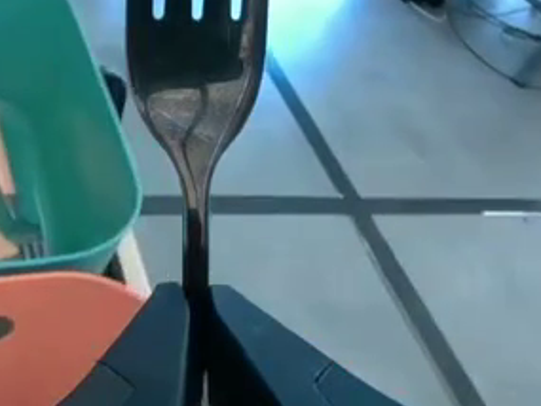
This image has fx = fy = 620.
### Guess how far the spot at pixel 431,186 is from the lens. No need to be exact.
2.2 m

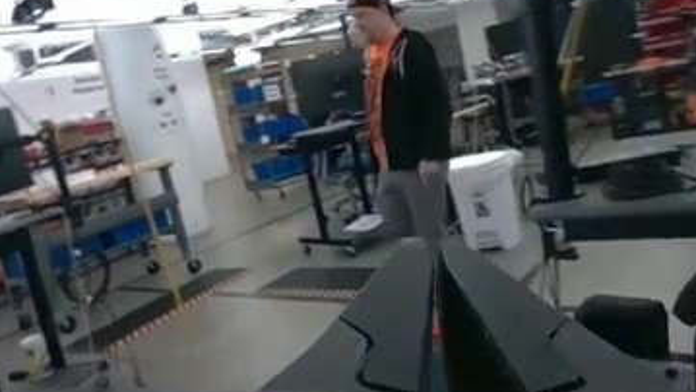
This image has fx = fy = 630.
### Guess how far the spot at pixel 196,80 is from the lens. No need to be exact.
5.8 m

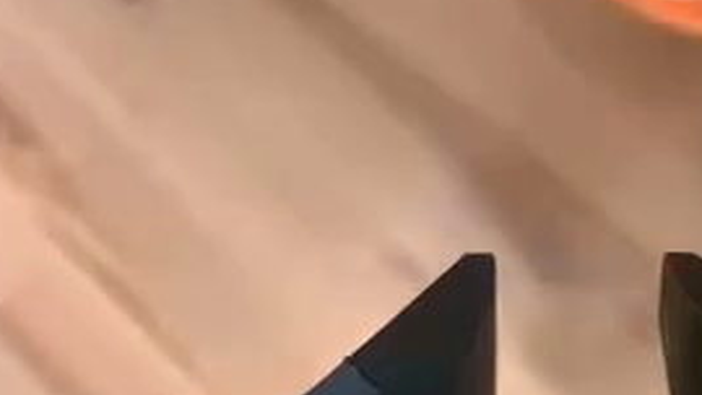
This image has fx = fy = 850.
### Guess how far the spot at pixel 66,11 is from the lens. No need to be exact.
0.3 m

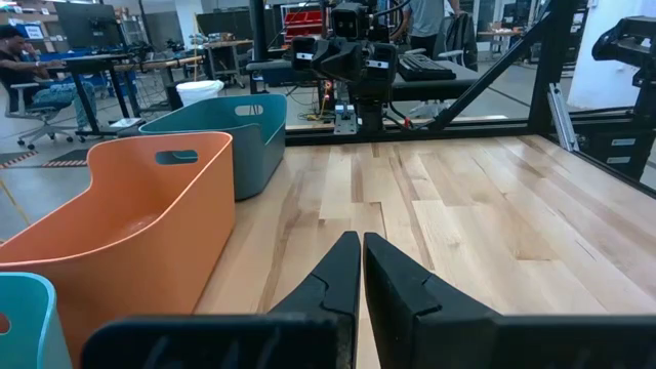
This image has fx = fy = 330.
### Guess how far the spot at pixel 367,114 is from the lens. No need to be exact.
0.7 m

